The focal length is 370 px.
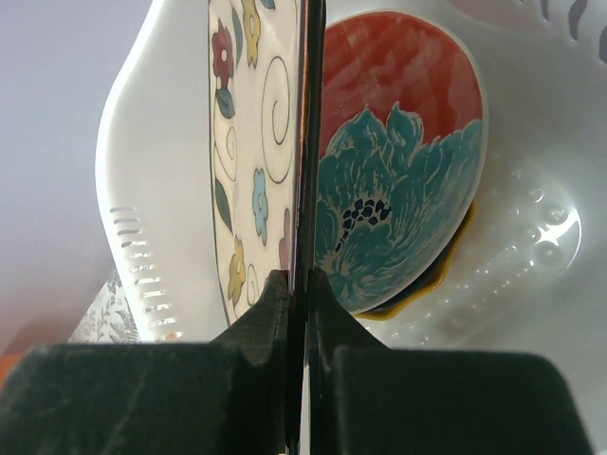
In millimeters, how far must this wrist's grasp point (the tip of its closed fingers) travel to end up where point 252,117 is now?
83

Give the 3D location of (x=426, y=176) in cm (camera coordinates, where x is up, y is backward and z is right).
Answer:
(3.3, -22.3, 7.4)

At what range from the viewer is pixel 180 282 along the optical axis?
28.1 cm

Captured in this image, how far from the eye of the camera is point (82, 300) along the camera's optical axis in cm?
68.3

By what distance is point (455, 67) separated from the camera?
20.8 centimetres

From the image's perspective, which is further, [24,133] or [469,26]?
[24,133]

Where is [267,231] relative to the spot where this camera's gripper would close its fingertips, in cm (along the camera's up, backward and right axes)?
(1.9, -1.7, -1.5)

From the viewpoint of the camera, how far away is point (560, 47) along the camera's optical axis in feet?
0.743

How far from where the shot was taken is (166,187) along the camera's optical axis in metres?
0.329

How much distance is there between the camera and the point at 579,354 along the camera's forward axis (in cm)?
21.9

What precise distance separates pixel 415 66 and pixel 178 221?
0.718 ft

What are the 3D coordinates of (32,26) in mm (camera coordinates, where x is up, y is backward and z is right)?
(169, -304, -223)

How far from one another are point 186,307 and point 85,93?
257mm

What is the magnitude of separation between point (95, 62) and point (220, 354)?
0.407 m

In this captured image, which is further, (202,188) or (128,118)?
(202,188)

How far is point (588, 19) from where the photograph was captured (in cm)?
21.8

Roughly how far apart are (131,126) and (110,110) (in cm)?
1.9

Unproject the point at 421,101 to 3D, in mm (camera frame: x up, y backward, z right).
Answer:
(80, -229, 73)

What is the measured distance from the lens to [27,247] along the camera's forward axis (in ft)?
1.677

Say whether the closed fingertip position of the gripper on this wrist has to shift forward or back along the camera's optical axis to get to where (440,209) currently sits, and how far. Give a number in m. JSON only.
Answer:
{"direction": "forward", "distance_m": 0.059}

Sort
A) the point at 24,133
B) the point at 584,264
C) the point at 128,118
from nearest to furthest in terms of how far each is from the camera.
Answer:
the point at 584,264 < the point at 128,118 < the point at 24,133

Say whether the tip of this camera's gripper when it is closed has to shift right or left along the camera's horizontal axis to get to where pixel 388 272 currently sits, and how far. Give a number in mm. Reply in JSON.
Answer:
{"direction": "right", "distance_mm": 51}

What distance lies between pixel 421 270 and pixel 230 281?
0.123 m

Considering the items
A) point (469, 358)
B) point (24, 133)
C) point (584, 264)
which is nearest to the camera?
point (469, 358)

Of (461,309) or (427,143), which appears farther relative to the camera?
(461,309)

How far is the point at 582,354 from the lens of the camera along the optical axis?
0.218 m

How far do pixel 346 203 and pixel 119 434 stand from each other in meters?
0.239
